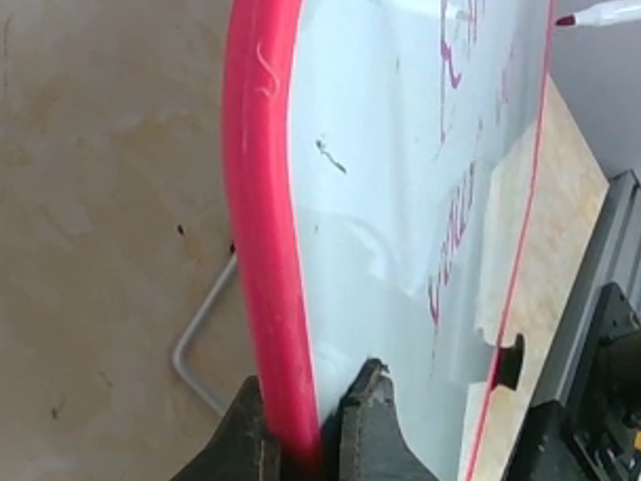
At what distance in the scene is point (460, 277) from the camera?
261 millimetres

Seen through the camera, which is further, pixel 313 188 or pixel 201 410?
pixel 201 410

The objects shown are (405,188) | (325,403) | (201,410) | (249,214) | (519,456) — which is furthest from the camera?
(519,456)

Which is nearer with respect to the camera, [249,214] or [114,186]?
[249,214]

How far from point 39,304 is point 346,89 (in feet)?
0.615

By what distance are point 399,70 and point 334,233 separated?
0.124 ft

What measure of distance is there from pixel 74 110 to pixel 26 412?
0.118 metres

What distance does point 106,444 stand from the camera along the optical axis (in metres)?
0.269

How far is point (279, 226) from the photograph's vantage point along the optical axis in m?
0.094

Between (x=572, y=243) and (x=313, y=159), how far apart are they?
58.9 centimetres

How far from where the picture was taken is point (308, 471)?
10.9 cm

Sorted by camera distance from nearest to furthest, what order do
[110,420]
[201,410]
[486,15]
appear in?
[486,15] → [110,420] → [201,410]

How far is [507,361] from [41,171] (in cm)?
31.3

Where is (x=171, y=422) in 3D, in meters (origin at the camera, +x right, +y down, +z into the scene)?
(-0.054, 0.066, 0.293)

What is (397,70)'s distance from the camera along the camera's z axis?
14.1 centimetres

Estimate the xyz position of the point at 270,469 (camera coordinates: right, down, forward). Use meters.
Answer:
(-0.006, 0.027, 0.096)

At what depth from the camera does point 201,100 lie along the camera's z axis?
0.370 metres

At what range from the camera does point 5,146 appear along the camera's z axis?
28.1 cm

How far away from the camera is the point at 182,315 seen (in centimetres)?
31.6

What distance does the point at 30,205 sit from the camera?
28.0cm

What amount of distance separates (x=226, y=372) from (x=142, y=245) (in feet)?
0.195

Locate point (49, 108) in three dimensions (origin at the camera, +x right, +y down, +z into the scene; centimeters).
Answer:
(-9.9, -4.8, 30.2)

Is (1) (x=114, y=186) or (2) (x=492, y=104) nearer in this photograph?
(2) (x=492, y=104)
